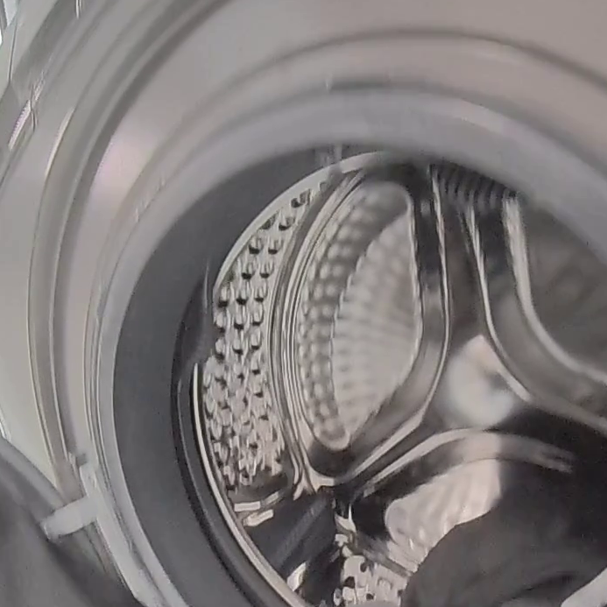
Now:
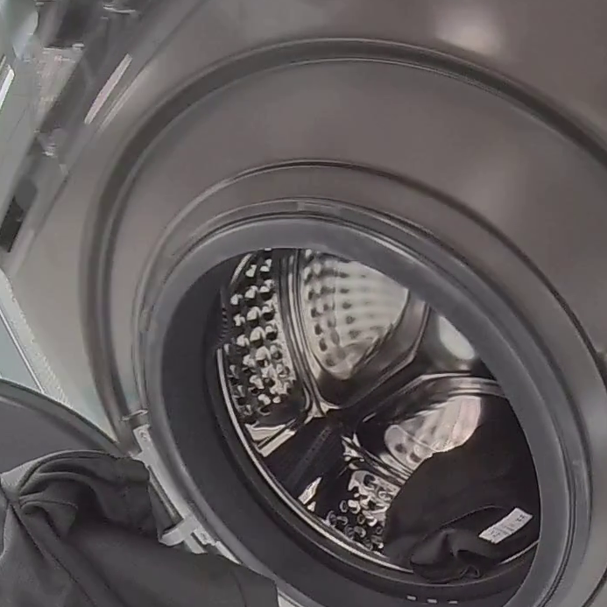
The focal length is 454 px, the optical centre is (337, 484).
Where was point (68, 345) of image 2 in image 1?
[15, 365]
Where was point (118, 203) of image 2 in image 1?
[89, 151]
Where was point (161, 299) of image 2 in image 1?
[123, 262]
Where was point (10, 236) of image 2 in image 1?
out of view
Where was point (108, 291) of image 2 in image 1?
[62, 275]
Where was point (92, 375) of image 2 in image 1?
[37, 400]
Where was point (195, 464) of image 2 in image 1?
[149, 516]
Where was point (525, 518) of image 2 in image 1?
out of view
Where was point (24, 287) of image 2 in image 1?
out of view
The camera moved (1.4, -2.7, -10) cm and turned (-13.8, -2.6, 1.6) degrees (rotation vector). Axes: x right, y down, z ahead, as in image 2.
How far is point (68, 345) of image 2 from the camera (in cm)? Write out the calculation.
Same point in image 1: (15, 365)
Lens distortion: too large to triangulate
Depth by eye ≈ 36.9 cm
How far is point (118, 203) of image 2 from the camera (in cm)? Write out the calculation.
Same point in image 1: (89, 151)
Lens distortion: too large to triangulate
Depth by eye ≈ 23.9 cm
